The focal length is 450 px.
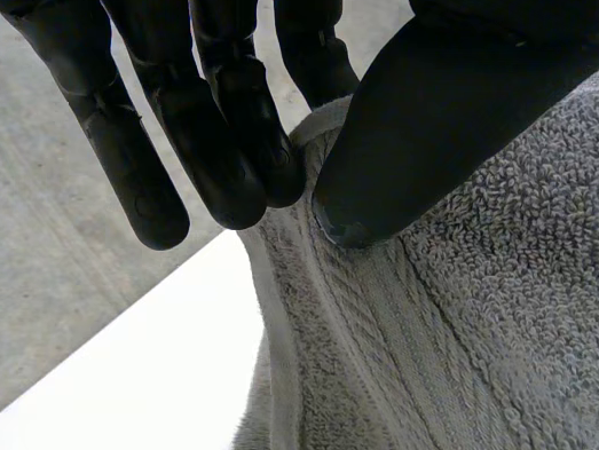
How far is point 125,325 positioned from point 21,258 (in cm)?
13.9

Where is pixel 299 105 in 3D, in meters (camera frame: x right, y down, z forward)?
(0.000, -0.203, 0.769)

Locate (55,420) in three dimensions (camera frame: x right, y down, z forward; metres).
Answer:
(-0.228, 0.183, 0.408)

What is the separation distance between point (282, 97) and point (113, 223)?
0.346 metres

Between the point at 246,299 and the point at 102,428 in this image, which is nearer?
the point at 102,428

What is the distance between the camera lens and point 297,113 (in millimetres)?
766

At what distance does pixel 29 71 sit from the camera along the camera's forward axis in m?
0.511

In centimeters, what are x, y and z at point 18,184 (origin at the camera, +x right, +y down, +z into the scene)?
(-31.8, -4.6, 50.1)

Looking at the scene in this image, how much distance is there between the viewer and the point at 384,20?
921 mm

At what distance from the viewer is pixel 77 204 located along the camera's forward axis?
0.540 m

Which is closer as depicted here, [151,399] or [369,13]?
[151,399]

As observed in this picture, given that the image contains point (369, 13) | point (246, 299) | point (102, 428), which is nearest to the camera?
point (102, 428)

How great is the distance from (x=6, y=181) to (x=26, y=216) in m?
0.044

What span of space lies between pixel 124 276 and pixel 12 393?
17.6cm

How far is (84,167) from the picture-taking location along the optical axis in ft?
1.794

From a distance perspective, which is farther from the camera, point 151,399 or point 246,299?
point 246,299

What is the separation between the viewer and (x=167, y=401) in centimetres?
35.3

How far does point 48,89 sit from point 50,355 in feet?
1.028

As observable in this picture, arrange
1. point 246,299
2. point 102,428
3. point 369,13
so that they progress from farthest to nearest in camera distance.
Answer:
point 369,13, point 246,299, point 102,428

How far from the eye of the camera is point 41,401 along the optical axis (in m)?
0.455

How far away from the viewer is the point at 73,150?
54.0 cm

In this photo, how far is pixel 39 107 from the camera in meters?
0.517

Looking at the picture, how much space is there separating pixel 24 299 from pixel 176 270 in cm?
18.3
